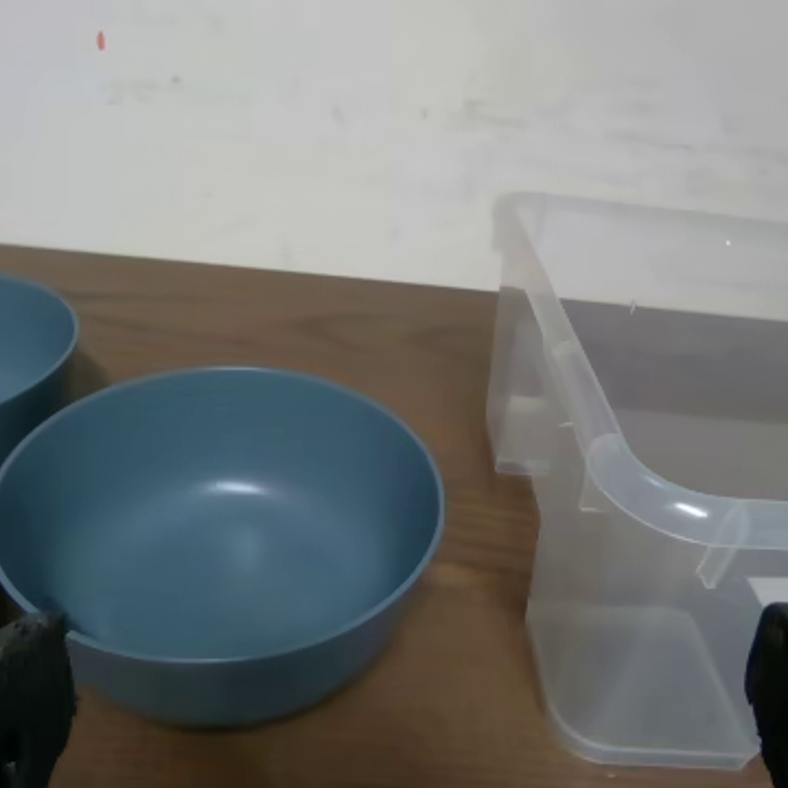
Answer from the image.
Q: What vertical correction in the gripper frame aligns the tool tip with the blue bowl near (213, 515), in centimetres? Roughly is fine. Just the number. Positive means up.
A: -13
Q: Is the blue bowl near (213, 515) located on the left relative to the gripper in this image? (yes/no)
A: Yes
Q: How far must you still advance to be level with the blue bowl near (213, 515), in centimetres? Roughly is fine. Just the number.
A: 21
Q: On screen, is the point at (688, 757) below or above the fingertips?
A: Below
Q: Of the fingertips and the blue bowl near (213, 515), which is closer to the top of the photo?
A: The blue bowl near (213, 515)
